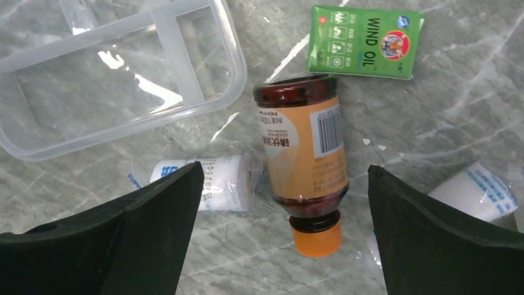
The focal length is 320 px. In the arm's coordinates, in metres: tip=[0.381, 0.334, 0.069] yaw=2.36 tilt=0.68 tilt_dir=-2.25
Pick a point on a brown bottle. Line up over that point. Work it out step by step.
Brown bottle: pixel (302, 151)
Where the gripper would land: (285, 164)
Offset right in the picture ≈ 0.008 m
Offset up in the picture ≈ 0.008 m
Picture right, in the arm's axes = (cos(yaw), sin(yaw)) = (cos(2.36), sin(2.36)) = (-0.710, 0.704)
Picture up, in the arm's axes = (-sin(yaw), cos(yaw)) = (-0.704, -0.710)
Move = offset right · picture right + offset up · picture up = 0.008 · (-0.710, 0.704) + 0.008 · (-0.704, -0.710) = (-0.011, 0.000) m
New position = tip + move = (0.381, 0.334) + (-0.011, 0.000) = (0.370, 0.334) m
Distance to move = √((-0.011)² + 0.000²) = 0.011 m
Already lined up (within 0.02 m)? 0.011 < 0.02, so yes
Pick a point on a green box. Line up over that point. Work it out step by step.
Green box: pixel (364, 40)
Where the gripper would land: (285, 164)
Offset right in the picture ≈ 0.038 m
Offset up in the picture ≈ 0.062 m
Picture right, in the arm's axes = (cos(yaw), sin(yaw)) = (cos(2.36), sin(2.36)) = (-0.710, 0.704)
Picture up, in the arm's axes = (-sin(yaw), cos(yaw)) = (-0.704, -0.710)
Move = offset right · picture right + offset up · picture up = 0.038 · (-0.710, 0.704) + 0.062 · (-0.704, -0.710) = (-0.071, -0.017) m
New position = tip + move = (0.381, 0.334) + (-0.071, -0.017) = (0.310, 0.317) m
Distance to move = √((-0.071)² + (-0.017)²) = 0.073 m
Already lined up (within 0.02 m)? 0.073 ≥ 0.02, so no
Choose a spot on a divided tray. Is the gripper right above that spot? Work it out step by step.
Divided tray: pixel (109, 52)
Where the gripper would land: (285, 164)
Offset right in the picture ≈ -0.114 m
Offset up in the picture ≈ 0.057 m
Picture right, in the arm's axes = (cos(yaw), sin(yaw)) = (cos(2.36), sin(2.36)) = (-0.710, 0.704)
Picture up, in the arm's axes = (-sin(yaw), cos(yaw)) = (-0.704, -0.710)
Move = offset right · picture right + offset up · picture up = -0.114 · (-0.710, 0.704) + 0.057 · (-0.704, -0.710) = (0.041, -0.121) m
New position = tip + move = (0.381, 0.334) + (0.041, -0.121) = (0.422, 0.213) m
Distance to move = √(0.041² + (-0.121)²) = 0.128 m
Lined up (within 0.02 m)? 0.128 ≥ 0.02, so no
